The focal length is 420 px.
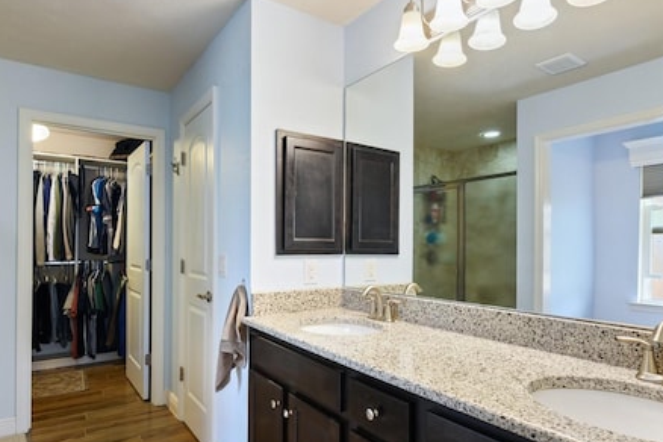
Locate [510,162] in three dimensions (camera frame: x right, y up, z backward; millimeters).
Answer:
(657, 211, -1547)

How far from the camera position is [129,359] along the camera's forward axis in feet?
11.8

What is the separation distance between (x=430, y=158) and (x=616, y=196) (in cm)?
77

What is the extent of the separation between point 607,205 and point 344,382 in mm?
953

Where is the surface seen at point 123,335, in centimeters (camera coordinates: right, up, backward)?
(-202, -112, -411)

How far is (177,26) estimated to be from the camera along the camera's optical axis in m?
2.28

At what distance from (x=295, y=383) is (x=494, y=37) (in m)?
1.47

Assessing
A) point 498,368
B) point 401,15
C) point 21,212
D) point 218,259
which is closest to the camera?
point 498,368

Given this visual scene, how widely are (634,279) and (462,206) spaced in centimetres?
68

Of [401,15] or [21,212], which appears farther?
[21,212]

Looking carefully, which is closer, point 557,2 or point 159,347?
point 557,2

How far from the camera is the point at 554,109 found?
1.42 m

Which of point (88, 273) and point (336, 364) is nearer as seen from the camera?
point (336, 364)

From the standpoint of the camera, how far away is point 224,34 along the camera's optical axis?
2277 millimetres

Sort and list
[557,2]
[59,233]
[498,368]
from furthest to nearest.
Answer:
[59,233]
[557,2]
[498,368]

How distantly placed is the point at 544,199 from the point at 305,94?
1226 millimetres

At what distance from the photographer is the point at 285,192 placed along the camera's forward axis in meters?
2.02

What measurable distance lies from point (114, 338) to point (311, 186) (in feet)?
10.2

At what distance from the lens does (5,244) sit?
265cm

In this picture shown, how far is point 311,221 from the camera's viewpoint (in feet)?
6.90

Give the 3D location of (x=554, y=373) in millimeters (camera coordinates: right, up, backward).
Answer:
(580, -397, -1086)

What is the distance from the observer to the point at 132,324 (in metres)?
3.56

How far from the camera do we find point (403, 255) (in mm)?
1991
